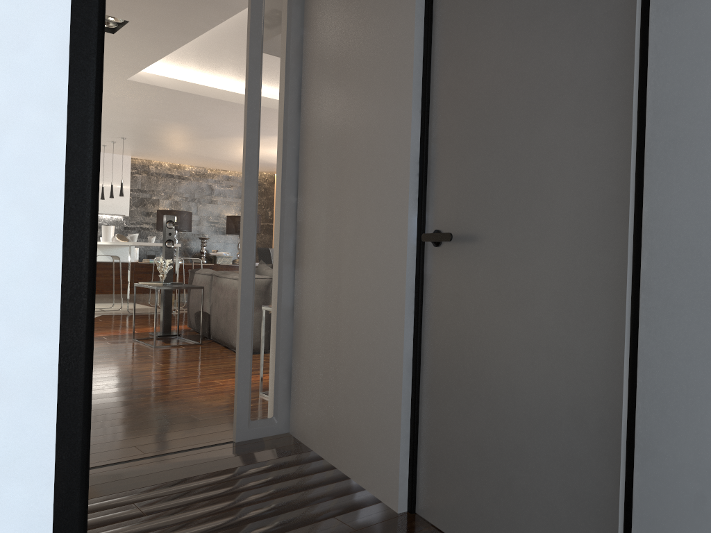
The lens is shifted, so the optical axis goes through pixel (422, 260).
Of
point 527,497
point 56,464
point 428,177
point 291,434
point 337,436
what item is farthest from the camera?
point 291,434

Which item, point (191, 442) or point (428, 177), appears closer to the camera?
point (428, 177)

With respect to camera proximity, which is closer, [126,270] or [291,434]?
[291,434]

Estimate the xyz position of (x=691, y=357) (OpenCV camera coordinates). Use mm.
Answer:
(443, 159, 1004)

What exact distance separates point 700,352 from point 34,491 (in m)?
0.92

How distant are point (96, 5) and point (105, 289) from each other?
421 inches

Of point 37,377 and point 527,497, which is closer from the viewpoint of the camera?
point 37,377

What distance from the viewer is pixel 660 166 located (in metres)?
1.07

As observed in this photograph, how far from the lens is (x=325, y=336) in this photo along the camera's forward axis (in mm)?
2711

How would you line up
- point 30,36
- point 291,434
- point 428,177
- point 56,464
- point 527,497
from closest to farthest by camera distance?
1. point 30,36
2. point 56,464
3. point 527,497
4. point 428,177
5. point 291,434

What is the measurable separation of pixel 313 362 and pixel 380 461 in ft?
2.34

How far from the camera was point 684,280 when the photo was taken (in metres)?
1.02

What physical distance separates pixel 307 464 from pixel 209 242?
998 cm

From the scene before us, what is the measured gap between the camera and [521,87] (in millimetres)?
1737

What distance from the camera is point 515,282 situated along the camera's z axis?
173cm

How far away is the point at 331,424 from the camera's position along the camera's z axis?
8.62 ft

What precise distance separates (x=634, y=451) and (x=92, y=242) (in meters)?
1.01

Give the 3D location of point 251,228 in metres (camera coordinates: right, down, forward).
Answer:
(-0.81, -0.15, 2.90)

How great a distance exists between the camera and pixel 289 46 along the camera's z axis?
3022 mm

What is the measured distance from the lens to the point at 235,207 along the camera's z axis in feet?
39.9

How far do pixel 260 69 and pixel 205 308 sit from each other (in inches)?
154

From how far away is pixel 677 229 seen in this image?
103 centimetres

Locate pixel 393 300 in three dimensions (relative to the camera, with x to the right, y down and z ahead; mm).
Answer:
(-106, 144, 2206)
